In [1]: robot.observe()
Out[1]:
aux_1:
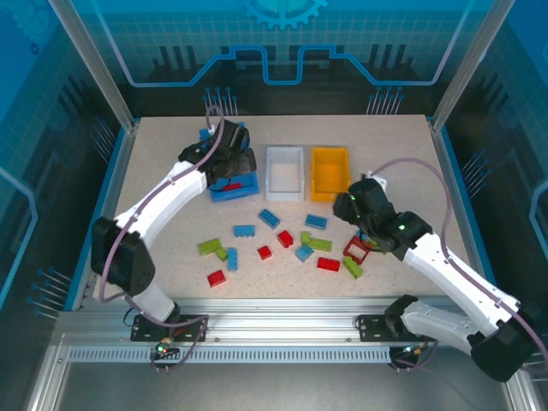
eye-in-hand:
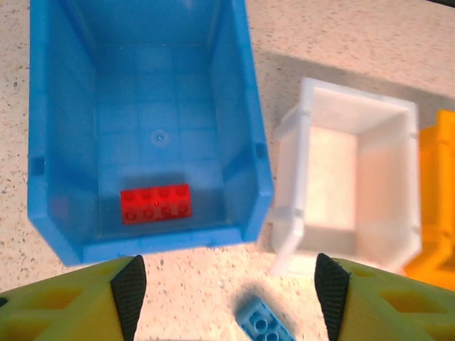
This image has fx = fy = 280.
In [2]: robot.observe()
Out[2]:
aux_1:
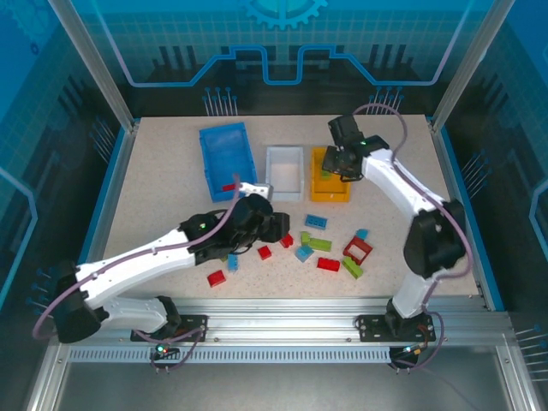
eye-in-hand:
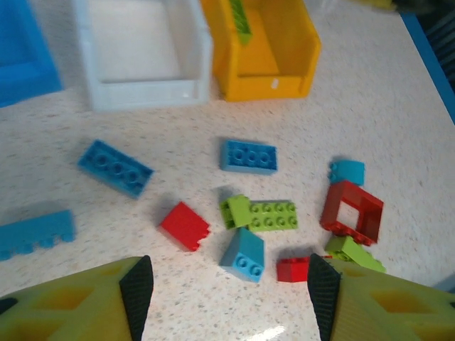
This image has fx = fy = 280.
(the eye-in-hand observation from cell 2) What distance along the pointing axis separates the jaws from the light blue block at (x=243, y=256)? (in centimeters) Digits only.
13.1
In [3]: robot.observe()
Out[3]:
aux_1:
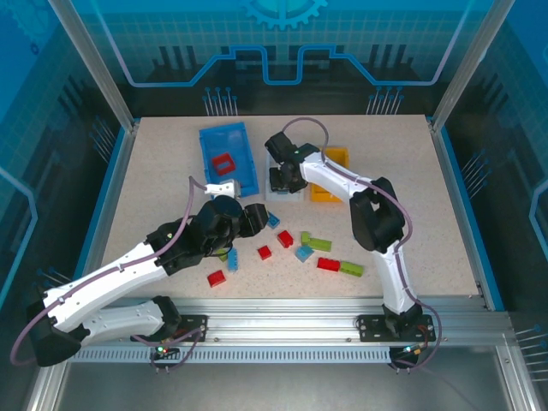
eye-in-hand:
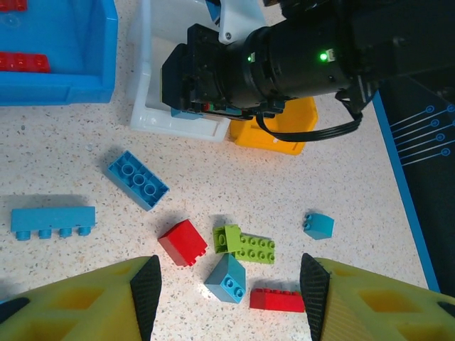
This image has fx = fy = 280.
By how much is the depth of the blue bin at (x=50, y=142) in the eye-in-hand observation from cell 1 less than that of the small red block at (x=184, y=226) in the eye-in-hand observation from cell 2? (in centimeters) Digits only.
8.8
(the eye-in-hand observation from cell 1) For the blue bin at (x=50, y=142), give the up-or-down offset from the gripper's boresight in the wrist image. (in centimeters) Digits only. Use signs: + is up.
+1.0
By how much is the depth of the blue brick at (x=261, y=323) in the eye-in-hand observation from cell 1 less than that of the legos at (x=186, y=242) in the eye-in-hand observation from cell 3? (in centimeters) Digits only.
4.0
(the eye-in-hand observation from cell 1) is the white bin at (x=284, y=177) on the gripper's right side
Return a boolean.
True
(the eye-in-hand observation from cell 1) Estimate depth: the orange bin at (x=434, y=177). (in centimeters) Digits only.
26.7
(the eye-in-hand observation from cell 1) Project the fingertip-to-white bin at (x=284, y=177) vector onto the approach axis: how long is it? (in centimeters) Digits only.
17.5
